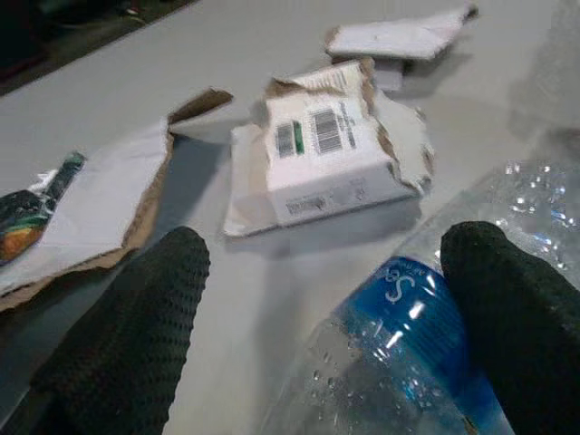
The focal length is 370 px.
Question: I need the actual distance from the spot at pixel [217, 416] to the spot at pixel [373, 220], not the on-screen one. (Unit: inches) Digits only.
Answer: 4.3

Question: I need the actual distance from the spot at pixel [443, 276] to the spot at pixel [401, 162], not the on-screen one. (Unit: inches) Digits only.
Answer: 3.9

Question: I need the actual distance from the spot at pixel [5, 274] to the spot at pixel [244, 400], not the on-screen one. (Unit: inches) Digits only.
Answer: 7.2

Question: depth from camera for the spot at pixel [244, 400]
(Unit: inches) Digits only.
Answer: 5.5

Question: Can you tell me whether the spot at pixel [246, 163] or the spot at pixel [443, 276] is closer to the camera?
Answer: spot at pixel [443, 276]

